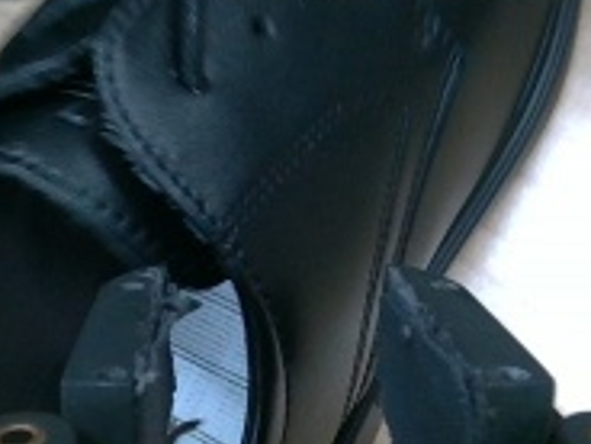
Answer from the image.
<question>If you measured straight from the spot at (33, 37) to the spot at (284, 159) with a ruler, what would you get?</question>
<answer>4.5 cm</answer>
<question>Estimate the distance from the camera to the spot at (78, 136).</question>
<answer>10.4 cm</answer>
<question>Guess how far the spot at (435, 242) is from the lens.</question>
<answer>16.7 cm</answer>
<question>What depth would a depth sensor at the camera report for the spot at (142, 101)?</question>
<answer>10.4 cm</answer>
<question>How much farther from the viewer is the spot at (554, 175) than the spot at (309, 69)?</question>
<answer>6.3 cm</answer>
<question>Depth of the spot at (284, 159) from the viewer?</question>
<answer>11.4 cm</answer>
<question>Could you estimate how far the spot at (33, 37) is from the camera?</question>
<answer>11.1 cm</answer>
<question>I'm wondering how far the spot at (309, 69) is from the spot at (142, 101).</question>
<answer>3.0 cm</answer>
